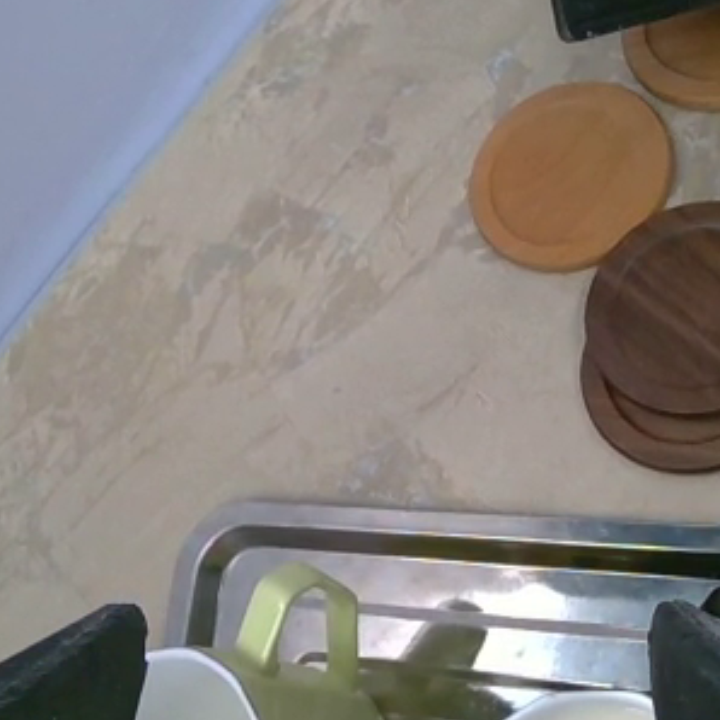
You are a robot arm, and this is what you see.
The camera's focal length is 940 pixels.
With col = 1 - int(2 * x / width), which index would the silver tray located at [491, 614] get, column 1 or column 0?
column 0
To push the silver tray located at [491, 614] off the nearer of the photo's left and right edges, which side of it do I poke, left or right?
left
